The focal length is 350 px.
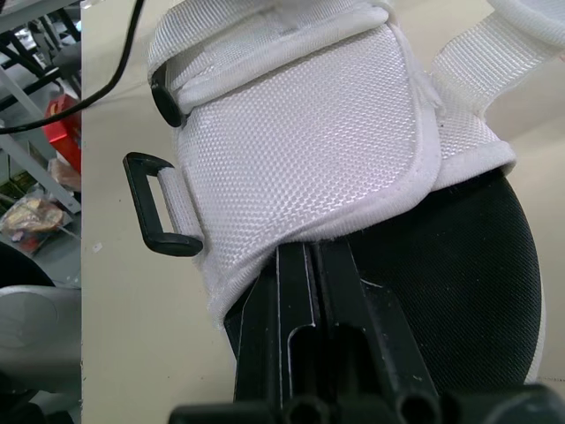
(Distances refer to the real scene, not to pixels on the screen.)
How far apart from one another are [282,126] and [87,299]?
0.112 m

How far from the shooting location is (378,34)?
110 millimetres

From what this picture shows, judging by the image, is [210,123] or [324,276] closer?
[324,276]

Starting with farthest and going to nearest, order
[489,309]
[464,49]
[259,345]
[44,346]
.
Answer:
1. [44,346]
2. [464,49]
3. [489,309]
4. [259,345]

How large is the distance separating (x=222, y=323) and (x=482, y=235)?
0.243 ft

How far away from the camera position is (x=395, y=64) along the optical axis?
0.342 feet

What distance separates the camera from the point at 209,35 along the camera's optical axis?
107 mm

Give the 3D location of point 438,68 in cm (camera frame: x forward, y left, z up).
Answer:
(11.7, -5.3, 5.0)

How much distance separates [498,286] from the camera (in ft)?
0.282

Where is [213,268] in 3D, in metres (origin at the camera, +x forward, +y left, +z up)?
(0.094, 0.019, -0.015)

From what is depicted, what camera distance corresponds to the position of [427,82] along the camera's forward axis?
0.341 feet

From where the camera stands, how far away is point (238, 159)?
0.322 feet

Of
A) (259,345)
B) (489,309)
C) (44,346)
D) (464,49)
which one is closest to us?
(259,345)

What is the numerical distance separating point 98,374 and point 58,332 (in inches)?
8.12

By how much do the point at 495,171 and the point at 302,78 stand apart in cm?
6.4

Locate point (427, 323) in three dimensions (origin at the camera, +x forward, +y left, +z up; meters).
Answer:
(0.084, -0.036, -0.027)

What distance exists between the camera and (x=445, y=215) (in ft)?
0.313

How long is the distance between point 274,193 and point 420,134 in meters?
0.043

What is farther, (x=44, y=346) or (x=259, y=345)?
(x=44, y=346)

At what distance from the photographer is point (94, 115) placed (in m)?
0.239

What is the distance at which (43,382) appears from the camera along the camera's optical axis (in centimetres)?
27.9

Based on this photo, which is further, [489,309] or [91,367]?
[91,367]

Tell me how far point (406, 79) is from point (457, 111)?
19mm
